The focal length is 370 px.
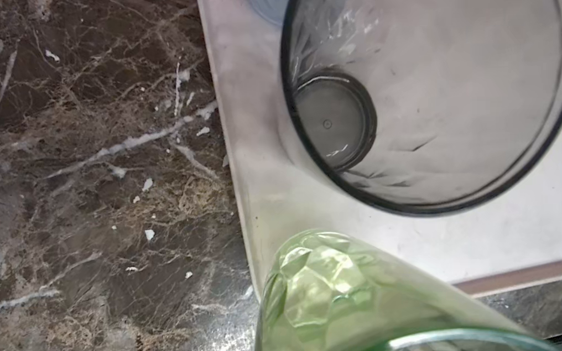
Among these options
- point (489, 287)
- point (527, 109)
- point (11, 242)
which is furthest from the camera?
point (489, 287)

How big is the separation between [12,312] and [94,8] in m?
0.195

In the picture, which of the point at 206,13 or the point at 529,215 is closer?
the point at 206,13

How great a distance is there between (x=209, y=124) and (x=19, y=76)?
0.407 ft

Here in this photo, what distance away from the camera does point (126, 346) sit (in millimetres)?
238

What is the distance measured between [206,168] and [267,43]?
8.3 centimetres

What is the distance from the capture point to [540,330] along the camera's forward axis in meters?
0.267

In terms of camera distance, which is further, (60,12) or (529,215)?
(529,215)

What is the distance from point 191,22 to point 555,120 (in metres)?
0.203

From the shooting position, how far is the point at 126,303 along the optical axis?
0.782 ft

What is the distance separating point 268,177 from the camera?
0.244m

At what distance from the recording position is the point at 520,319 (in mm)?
265

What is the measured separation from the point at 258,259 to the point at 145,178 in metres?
0.090

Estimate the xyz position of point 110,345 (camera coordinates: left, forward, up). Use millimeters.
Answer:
(118, 237, -110)

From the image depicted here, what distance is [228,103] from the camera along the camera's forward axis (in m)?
0.242

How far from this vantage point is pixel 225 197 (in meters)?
0.247

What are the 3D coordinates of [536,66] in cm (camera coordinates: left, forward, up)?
(-7.6, 12.4, 2.9)

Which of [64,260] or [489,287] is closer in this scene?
[64,260]

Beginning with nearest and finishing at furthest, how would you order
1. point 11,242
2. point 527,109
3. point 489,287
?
point 527,109 → point 11,242 → point 489,287

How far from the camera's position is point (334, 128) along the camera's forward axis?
0.250 m

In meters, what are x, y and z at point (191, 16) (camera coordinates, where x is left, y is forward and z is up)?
(0.058, 0.245, 0.092)

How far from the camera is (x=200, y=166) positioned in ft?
0.805

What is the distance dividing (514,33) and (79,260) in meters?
0.252
